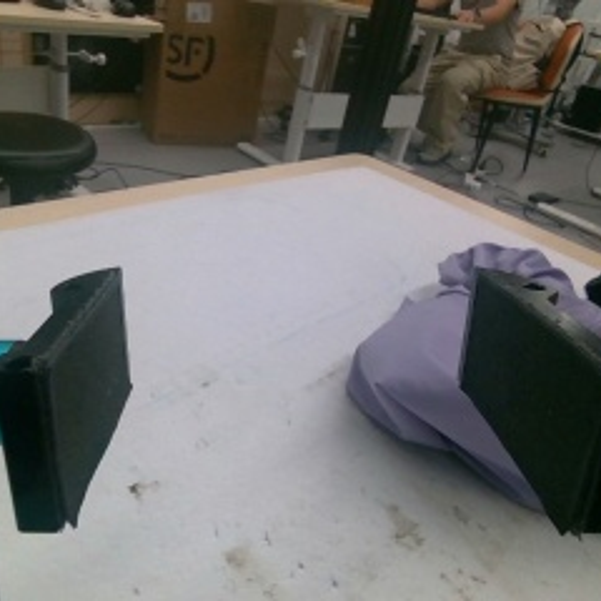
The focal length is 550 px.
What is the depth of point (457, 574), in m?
0.219
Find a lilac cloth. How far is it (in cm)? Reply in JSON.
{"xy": [404, 391], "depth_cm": 26.3}
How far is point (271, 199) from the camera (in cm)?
53.2
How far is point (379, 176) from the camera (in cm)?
65.6
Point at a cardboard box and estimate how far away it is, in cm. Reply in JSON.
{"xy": [206, 58], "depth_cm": 245.6}
